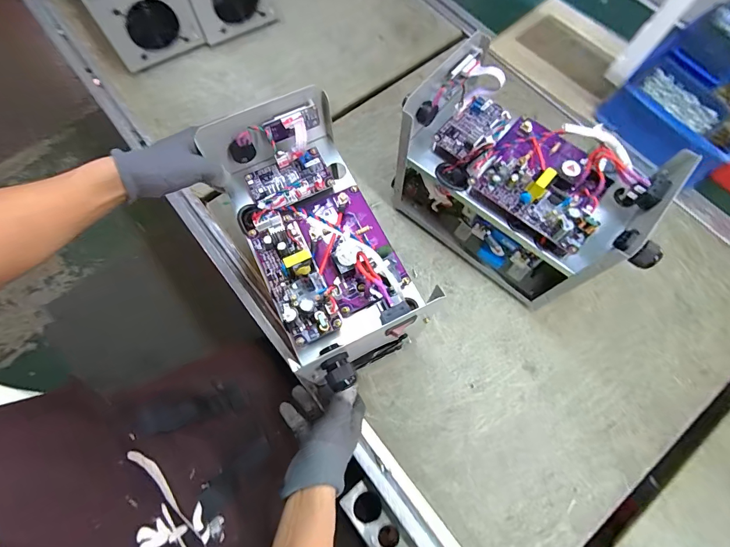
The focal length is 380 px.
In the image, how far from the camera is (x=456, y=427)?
0.500m

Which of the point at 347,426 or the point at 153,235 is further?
the point at 153,235

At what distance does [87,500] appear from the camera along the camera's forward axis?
0.199 meters

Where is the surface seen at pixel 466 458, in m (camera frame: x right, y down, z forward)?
(0.131, 0.239, 0.487)

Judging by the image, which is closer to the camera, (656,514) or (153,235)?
(656,514)

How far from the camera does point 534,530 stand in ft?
1.511

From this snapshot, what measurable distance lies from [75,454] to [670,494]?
0.625m

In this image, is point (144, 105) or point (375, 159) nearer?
point (375, 159)

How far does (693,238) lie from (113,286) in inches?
67.49

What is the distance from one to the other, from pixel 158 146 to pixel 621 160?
0.498m

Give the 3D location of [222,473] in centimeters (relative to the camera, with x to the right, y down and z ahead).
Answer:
(-14.0, 19.7, 36.9)

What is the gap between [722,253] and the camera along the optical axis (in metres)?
0.591

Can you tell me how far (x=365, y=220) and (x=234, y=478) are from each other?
11.93 inches

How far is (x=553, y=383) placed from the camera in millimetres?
519

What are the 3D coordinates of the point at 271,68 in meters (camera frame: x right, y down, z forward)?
(-0.178, -0.390, 0.716)

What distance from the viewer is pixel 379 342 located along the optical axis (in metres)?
0.420

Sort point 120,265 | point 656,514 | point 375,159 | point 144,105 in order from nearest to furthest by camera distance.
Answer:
point 656,514 < point 375,159 < point 144,105 < point 120,265

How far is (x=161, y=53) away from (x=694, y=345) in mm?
1008

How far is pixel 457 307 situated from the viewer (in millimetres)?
556

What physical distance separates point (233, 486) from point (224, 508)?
0.074 feet

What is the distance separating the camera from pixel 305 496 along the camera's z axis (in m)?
0.355

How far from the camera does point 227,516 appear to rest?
0.346m

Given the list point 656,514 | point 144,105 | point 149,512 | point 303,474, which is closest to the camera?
point 149,512
